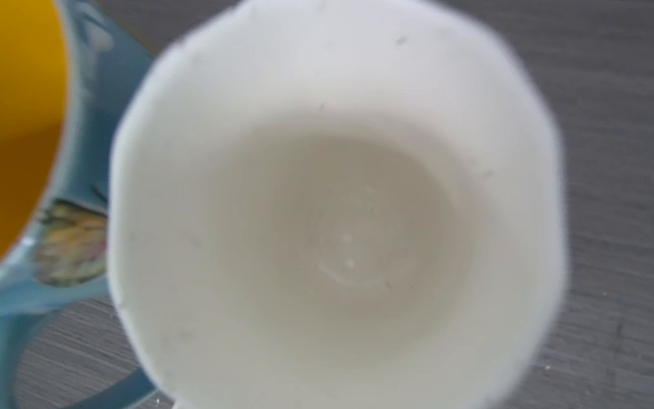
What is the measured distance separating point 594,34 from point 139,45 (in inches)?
7.96

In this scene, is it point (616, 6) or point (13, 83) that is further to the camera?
point (616, 6)

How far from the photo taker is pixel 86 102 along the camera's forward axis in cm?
7.2

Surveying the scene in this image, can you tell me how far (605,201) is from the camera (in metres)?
0.147

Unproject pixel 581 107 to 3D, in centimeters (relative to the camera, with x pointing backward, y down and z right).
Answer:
(-15.6, -4.6, 12.9)

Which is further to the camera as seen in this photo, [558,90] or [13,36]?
[558,90]

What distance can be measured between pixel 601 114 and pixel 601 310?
0.296ft

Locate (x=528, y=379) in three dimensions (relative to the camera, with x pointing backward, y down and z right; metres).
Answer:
(-0.142, 0.079, 0.098)

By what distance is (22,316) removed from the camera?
88mm

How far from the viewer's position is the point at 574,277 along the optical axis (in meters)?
0.144

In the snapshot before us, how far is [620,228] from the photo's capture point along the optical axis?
0.143 metres

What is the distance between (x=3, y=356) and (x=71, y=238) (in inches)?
1.55

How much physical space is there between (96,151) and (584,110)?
200 millimetres

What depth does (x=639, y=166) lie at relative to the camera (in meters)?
0.145

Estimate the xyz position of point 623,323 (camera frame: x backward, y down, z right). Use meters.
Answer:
(-0.137, 0.052, 0.140)

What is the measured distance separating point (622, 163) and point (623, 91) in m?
0.034

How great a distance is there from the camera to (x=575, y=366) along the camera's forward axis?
0.138 m

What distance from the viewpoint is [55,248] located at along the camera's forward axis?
0.075m

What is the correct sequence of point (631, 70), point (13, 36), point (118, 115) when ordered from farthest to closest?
point (631, 70) > point (13, 36) > point (118, 115)

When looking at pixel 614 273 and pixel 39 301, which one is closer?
pixel 39 301

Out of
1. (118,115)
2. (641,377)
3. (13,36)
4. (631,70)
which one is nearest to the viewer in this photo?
(118,115)

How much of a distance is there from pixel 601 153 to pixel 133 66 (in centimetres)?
19.4

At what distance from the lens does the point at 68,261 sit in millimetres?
79
